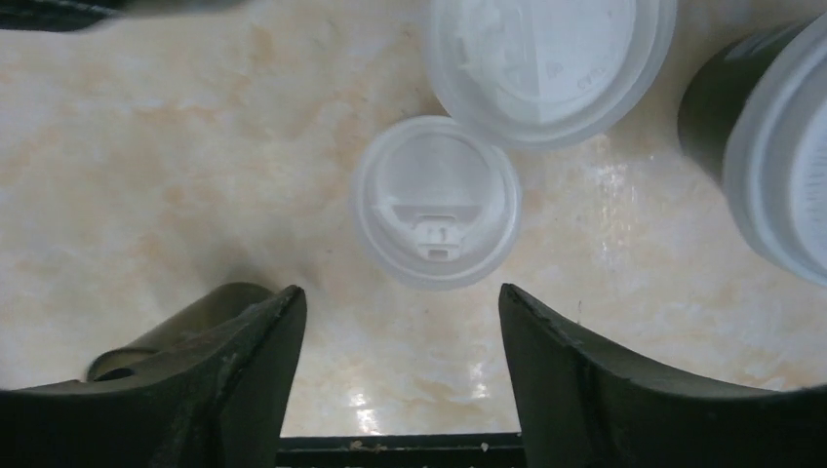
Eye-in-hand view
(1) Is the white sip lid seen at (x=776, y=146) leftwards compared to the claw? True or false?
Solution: False.
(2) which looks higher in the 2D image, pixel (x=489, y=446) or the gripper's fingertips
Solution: The gripper's fingertips.
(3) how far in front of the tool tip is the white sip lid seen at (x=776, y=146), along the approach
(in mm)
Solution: 12 mm.
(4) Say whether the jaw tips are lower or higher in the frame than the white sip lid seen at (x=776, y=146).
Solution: Lower.
